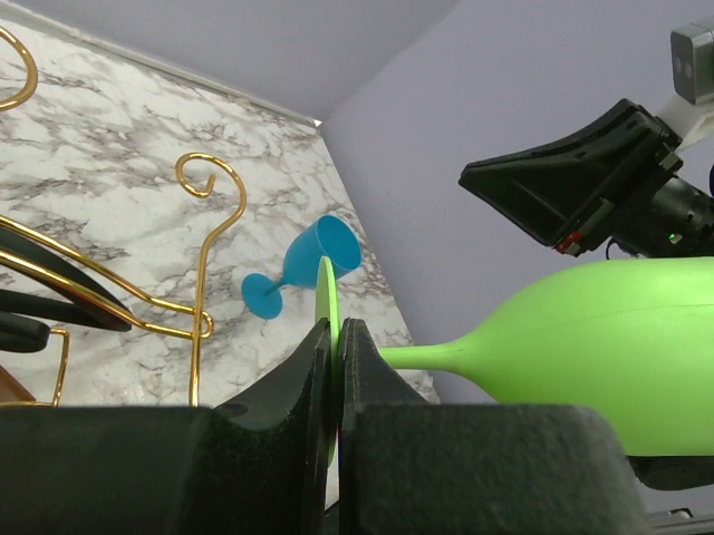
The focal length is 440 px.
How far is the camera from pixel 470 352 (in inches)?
6.38

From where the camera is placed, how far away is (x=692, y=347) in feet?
0.467

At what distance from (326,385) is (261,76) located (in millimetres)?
892

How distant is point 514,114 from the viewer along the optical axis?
2.748 ft

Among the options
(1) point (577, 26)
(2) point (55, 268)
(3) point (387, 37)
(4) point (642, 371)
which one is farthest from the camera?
(3) point (387, 37)

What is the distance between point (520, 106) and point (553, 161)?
62.0cm

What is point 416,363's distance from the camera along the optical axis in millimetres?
165

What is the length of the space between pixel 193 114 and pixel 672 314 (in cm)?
74.5

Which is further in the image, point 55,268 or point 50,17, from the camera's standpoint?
point 50,17

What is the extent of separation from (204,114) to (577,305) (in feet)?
2.422

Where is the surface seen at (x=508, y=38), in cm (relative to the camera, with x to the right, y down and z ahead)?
(28.4, -45.5, 83.8)

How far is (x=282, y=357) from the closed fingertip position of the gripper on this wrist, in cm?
50.1

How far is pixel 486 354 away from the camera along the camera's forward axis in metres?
0.159

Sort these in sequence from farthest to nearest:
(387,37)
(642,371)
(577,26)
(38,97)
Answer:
(387,37) > (577,26) > (38,97) > (642,371)

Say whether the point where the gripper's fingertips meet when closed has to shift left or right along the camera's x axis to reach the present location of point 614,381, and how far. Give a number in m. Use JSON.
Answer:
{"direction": "right", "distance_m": 0.092}

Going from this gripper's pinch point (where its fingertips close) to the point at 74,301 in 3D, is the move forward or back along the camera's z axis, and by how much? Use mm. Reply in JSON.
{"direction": "forward", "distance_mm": 36}

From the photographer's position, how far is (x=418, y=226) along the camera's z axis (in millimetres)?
959

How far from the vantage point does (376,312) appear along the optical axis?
873 millimetres

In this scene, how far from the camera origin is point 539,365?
0.151 m

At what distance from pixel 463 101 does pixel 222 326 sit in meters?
0.659

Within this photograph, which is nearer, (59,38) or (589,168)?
(589,168)

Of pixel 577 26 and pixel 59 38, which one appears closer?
pixel 59 38

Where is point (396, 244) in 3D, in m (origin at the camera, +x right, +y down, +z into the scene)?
(0.080, -0.065, 0.989)

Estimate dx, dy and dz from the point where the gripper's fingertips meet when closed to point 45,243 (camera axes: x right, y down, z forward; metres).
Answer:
(-0.117, -0.030, 0.021)

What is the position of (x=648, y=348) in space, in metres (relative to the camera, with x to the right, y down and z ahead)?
(0.095, 0.025, 0.144)

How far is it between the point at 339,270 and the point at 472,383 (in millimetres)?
506

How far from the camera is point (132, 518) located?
29mm
